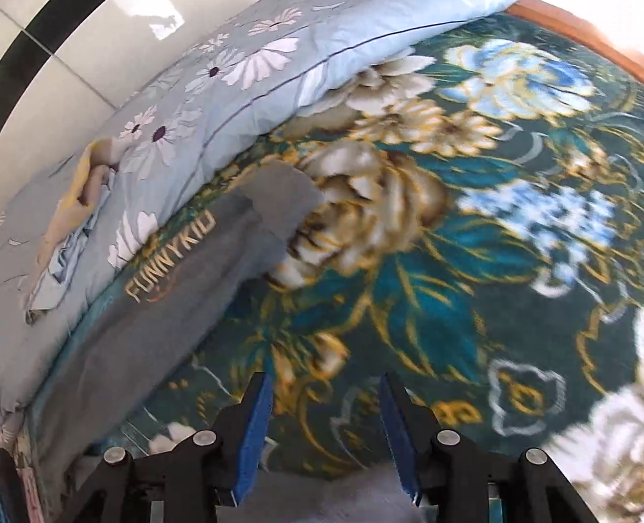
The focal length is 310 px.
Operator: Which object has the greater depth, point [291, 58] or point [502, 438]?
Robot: point [291, 58]
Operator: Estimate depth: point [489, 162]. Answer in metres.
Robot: 0.223 metres
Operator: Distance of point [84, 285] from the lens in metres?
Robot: 0.403 metres
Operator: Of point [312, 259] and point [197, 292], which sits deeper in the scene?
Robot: point [197, 292]
